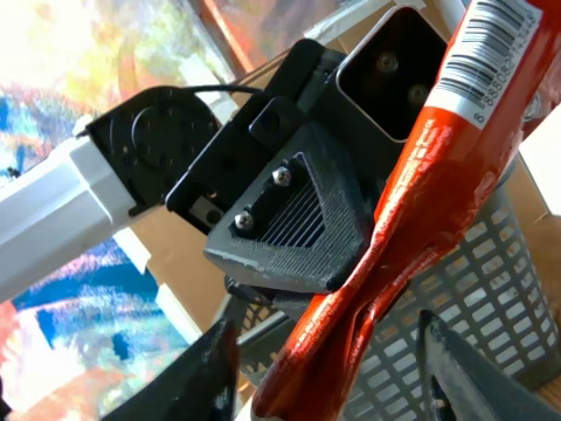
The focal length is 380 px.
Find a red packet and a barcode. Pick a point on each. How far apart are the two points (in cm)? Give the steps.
Red packet: at (521, 41), depth ≈ 7.8 cm
Barcode: at (500, 21), depth ≈ 7.8 cm
Gap across the image ≈ 0.6 cm
Depth gap = 7.8 - 7.8 = 0.0 cm
Total distance = √(gap across the image² + depth gap²) = √(0.6² + 0.0²) = 0.6 cm
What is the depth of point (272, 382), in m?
0.085
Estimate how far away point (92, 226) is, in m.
0.219
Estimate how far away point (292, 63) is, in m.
0.228
